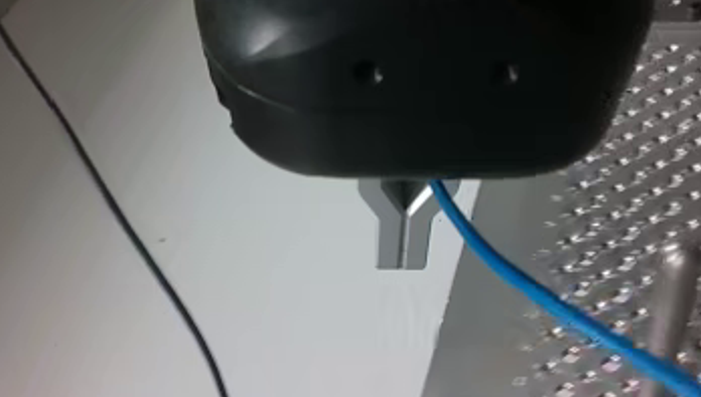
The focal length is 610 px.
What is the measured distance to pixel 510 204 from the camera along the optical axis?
38.4 centimetres

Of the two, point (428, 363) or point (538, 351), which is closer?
point (538, 351)

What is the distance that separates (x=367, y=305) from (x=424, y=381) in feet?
0.227

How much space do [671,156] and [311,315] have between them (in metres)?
0.244

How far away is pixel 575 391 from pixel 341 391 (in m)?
0.131

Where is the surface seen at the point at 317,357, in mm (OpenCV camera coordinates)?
(-21, 100, 380)

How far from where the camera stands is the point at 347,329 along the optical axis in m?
0.384

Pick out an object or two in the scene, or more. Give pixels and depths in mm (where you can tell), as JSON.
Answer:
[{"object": "thin black wire", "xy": [115, 204]}, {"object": "blue cable", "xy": [567, 315]}, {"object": "thin upright post", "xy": [667, 333], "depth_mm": 211}]

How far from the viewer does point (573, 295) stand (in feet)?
1.110

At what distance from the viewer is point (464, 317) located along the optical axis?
1.149 feet

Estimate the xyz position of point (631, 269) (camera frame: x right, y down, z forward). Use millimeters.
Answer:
(156, 39, 337)

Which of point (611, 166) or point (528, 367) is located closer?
point (528, 367)

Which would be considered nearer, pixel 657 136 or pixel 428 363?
pixel 428 363

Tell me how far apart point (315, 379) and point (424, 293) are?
3.38 inches

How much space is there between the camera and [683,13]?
0.424 meters

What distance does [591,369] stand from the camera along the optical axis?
31.2 centimetres

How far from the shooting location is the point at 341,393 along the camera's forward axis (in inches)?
14.13

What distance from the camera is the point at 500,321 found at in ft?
1.124
